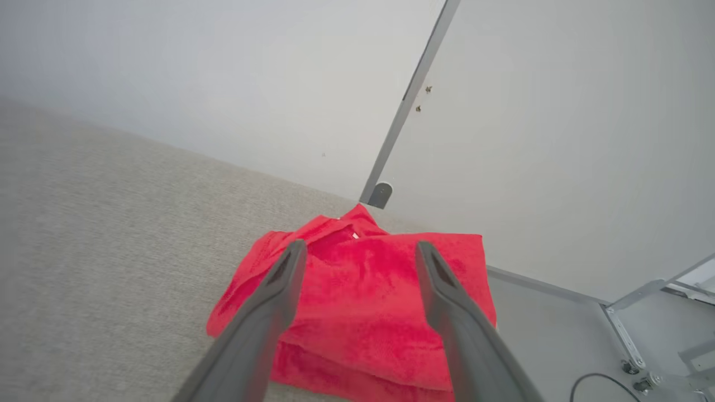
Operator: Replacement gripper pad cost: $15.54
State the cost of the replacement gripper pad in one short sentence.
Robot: The replacement gripper pad costs $15.54.
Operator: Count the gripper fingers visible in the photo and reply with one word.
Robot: Two
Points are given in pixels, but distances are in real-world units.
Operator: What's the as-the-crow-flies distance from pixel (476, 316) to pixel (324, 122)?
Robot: I get 19 inches.
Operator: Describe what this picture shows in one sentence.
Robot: Two dark gripper fingers reach toward a crumpled piece of red fabric lying on a grey surface beside pale panels.
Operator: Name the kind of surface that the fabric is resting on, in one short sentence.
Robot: It is resting on a flat, speckled grey surface.
